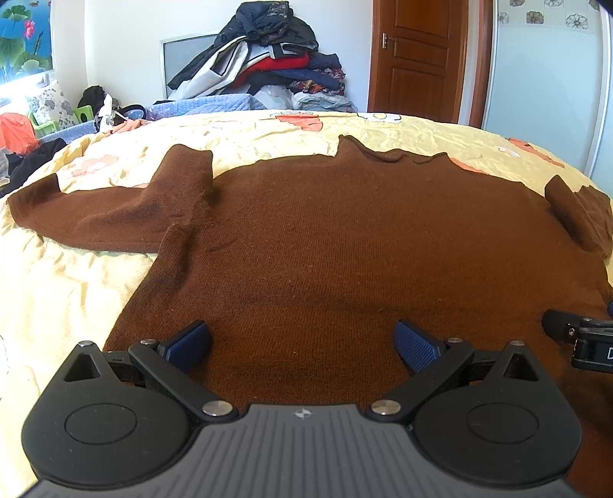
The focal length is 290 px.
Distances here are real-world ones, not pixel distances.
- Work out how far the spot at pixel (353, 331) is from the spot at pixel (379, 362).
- Approx. 2.3 centimetres
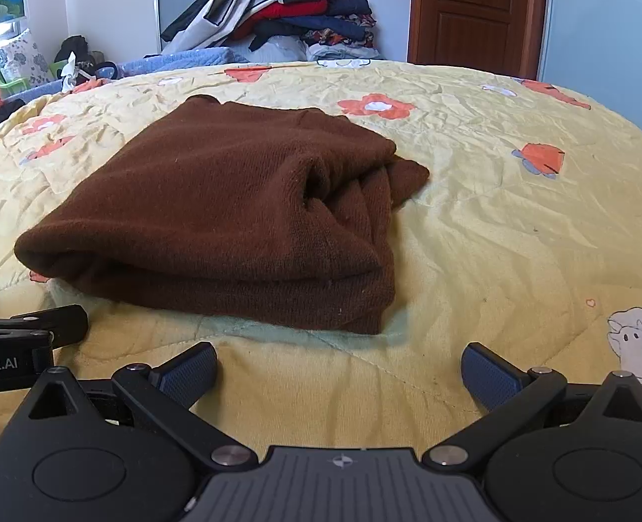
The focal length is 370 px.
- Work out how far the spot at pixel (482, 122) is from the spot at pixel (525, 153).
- Approx. 9.7 centimetres
